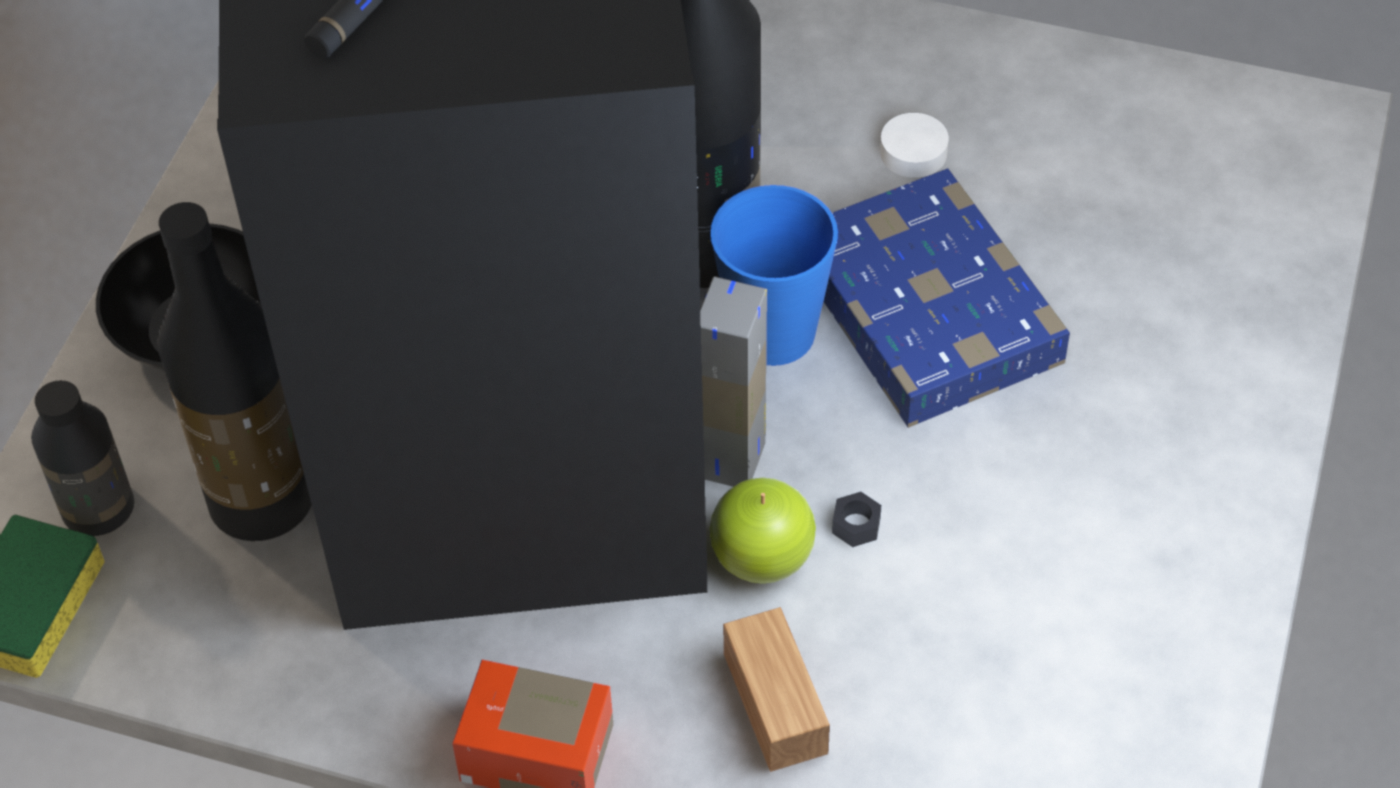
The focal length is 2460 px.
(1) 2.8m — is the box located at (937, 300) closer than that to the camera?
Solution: yes
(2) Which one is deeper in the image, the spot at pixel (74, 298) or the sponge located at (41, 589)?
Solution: The spot at pixel (74, 298) lies farther out.
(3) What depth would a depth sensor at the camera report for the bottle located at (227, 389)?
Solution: Looks like 1.59m.
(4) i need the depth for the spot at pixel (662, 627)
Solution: Estimated at 1.68m.
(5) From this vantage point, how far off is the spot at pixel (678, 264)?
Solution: Its depth is about 1.42m.
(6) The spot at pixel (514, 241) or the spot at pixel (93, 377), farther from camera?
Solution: The spot at pixel (93, 377) is farther.
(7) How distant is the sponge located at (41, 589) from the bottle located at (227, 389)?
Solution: About 0.21m, straight-line.
